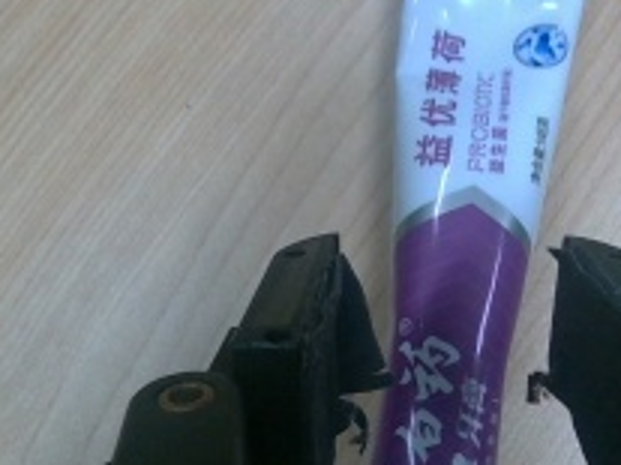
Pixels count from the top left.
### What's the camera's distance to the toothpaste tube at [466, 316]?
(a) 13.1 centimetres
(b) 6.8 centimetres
a

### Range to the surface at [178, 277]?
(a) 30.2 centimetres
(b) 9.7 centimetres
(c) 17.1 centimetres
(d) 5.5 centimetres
c

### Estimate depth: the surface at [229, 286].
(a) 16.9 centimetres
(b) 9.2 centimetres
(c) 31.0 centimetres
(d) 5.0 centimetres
a

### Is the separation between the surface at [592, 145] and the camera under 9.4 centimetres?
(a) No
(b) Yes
a

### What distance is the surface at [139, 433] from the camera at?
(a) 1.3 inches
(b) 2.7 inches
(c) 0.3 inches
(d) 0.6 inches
b

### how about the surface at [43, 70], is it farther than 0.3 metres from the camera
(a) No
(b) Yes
a

